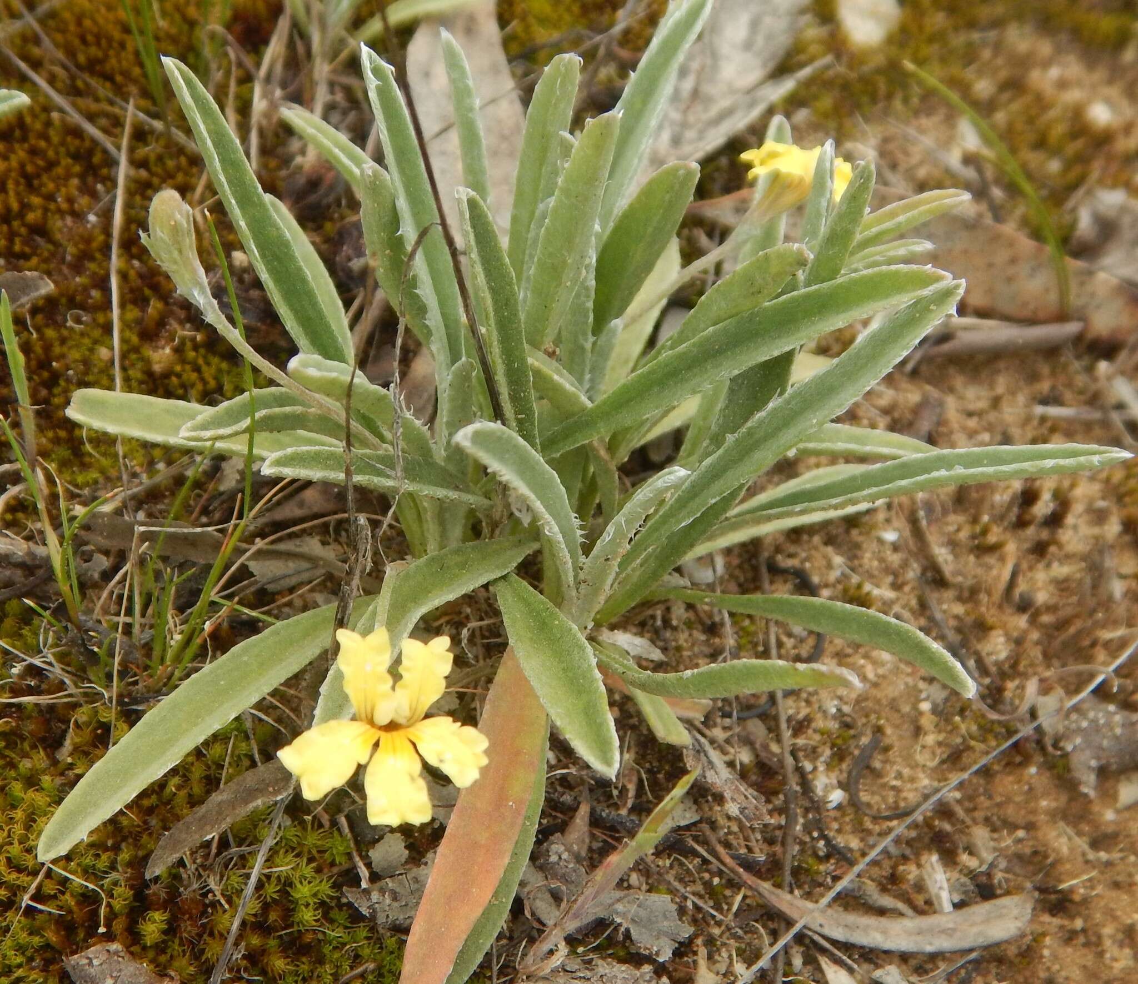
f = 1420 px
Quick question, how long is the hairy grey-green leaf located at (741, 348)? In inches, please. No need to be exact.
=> 2 in
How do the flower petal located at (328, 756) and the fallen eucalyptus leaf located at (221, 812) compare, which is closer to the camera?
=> the flower petal
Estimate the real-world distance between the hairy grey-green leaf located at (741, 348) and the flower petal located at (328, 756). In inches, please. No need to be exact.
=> 3 in
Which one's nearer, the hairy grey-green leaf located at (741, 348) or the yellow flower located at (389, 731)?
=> the yellow flower
